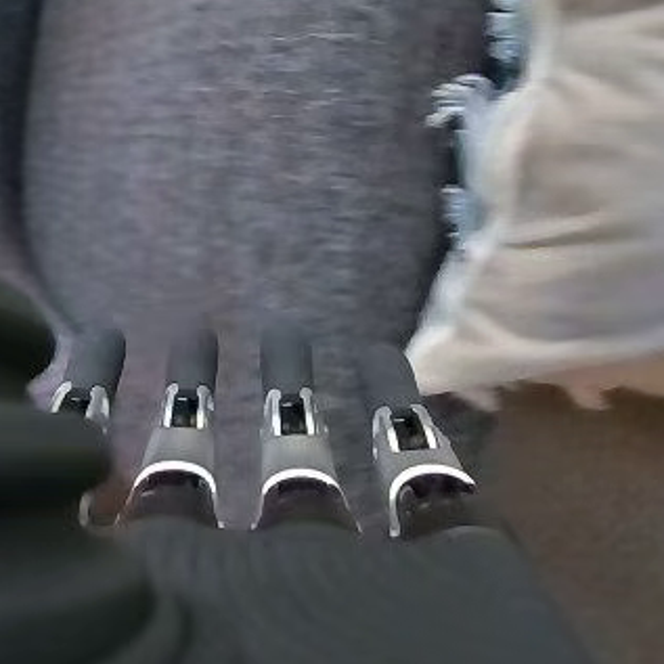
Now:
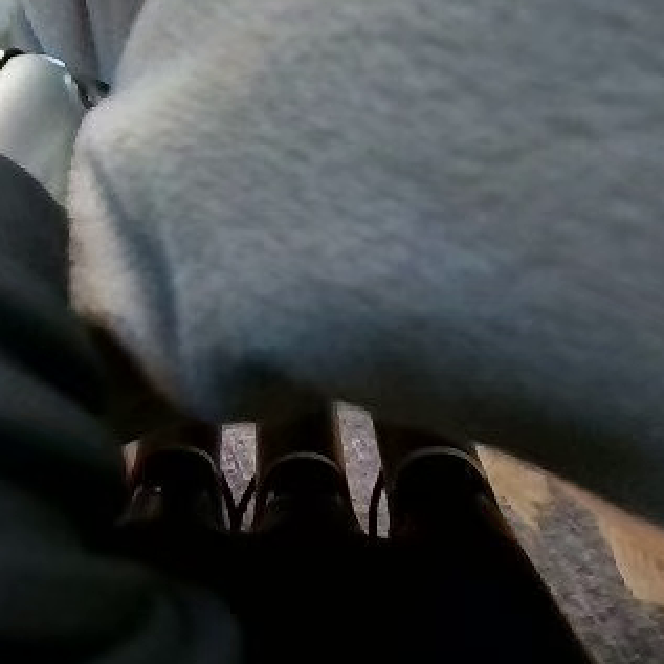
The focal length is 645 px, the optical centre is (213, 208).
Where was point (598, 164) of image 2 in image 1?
out of view
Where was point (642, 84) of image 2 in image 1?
out of view
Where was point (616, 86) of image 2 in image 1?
out of view
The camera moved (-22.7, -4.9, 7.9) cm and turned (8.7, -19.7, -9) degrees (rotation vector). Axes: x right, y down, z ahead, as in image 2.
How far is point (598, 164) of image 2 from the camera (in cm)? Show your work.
In image 1: out of view, so can't triangulate
Estimated depth ≈ 4.7 cm
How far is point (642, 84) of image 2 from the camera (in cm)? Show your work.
In image 1: out of view, so can't triangulate
Estimated depth ≈ 4.5 cm
